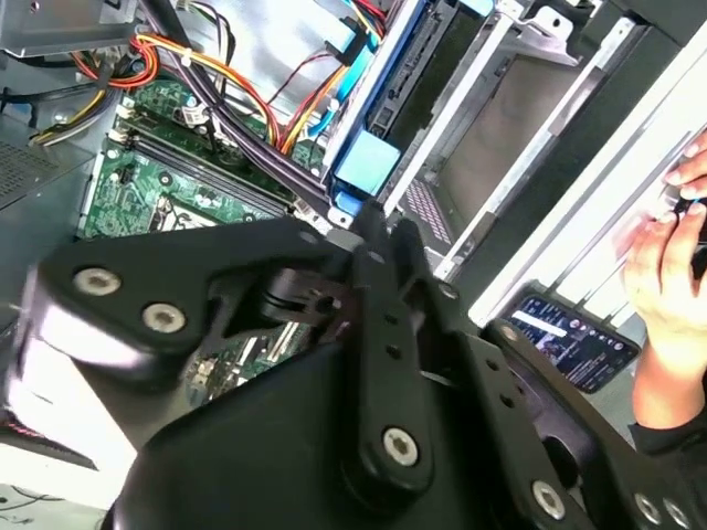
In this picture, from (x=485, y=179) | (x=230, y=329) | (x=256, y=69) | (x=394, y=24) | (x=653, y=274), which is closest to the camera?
(x=230, y=329)

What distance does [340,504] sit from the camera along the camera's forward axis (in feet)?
0.198

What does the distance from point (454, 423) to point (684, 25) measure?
0.186 metres

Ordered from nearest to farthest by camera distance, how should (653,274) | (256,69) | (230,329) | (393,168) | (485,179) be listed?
(230,329) → (393,168) → (485,179) → (256,69) → (653,274)

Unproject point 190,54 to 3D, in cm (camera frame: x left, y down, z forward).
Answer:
(8.8, -11.3, 23.6)

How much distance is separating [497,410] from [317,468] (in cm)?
3.6

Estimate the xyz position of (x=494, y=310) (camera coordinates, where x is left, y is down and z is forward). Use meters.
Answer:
(-0.146, 0.050, 0.450)

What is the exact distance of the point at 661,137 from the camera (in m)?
0.365

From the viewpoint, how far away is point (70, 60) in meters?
0.320

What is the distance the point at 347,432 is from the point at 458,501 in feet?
0.069

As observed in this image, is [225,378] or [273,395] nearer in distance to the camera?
[273,395]

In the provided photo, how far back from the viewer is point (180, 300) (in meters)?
0.074

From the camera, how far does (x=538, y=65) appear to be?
0.270 m

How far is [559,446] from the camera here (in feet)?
0.330

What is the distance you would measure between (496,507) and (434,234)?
0.200 m

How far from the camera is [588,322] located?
44.5 centimetres

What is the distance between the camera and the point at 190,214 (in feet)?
1.212

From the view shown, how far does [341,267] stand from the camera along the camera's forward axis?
116mm

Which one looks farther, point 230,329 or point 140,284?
point 230,329

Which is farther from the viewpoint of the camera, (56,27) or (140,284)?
(56,27)

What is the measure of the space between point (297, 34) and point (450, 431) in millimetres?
318

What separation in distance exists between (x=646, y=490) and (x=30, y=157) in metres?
0.389

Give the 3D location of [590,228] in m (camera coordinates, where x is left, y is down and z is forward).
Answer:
(-0.222, -0.032, 0.405)
